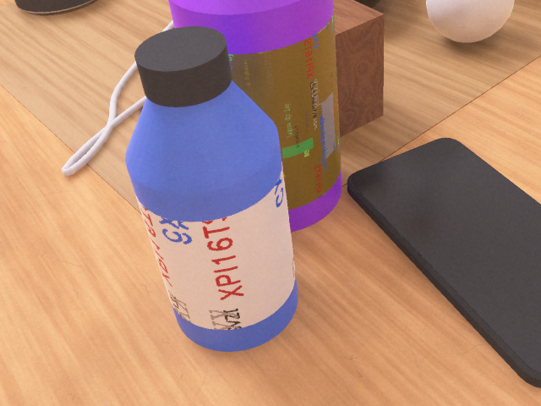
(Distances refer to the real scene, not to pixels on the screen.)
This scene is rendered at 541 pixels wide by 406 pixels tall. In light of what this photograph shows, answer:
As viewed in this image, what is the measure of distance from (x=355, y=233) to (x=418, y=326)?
6.3 cm

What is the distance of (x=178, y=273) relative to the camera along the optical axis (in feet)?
0.793

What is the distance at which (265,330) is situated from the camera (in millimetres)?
265

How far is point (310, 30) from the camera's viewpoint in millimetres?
256

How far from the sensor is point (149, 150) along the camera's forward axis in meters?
0.214

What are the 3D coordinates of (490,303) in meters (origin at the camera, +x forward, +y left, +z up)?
(0.263, -0.091, -0.041)

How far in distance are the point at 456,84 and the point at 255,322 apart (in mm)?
226

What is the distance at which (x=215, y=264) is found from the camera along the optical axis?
232 millimetres

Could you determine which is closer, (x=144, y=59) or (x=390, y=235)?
(x=144, y=59)

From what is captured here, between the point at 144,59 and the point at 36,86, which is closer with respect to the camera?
the point at 144,59

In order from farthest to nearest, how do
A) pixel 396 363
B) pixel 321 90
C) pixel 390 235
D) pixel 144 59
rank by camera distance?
pixel 390 235
pixel 321 90
pixel 396 363
pixel 144 59

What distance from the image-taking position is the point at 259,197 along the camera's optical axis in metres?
0.222

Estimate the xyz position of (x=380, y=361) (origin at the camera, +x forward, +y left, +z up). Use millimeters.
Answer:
(257, -45, -64)

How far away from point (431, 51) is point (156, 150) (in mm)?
283

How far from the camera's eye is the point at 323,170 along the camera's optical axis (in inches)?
11.99

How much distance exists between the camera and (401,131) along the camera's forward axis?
1.217 ft

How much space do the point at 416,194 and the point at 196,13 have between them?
141 millimetres

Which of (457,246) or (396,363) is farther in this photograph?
(457,246)

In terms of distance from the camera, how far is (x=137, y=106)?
16.43 inches

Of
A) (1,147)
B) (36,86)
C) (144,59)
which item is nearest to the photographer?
(144,59)

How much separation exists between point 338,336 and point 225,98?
0.382 feet

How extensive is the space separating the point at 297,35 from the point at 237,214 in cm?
8.1

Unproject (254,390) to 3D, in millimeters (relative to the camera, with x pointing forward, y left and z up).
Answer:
(254, 7, -75)
